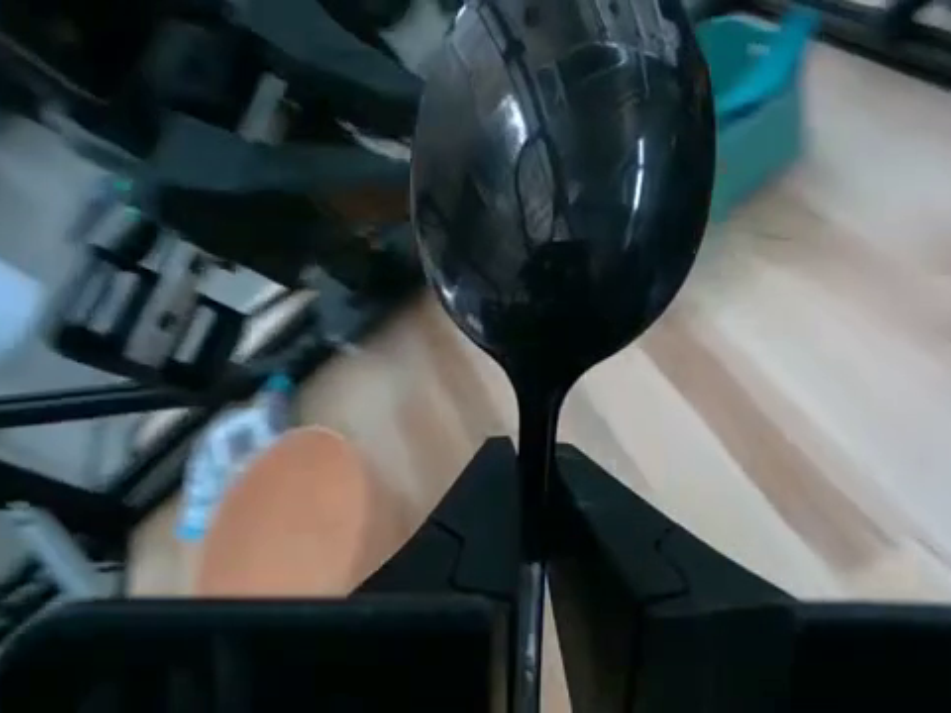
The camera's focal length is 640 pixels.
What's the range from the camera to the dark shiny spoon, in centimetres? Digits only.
8.6
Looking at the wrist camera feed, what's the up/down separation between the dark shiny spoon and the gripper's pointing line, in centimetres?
5.2 up
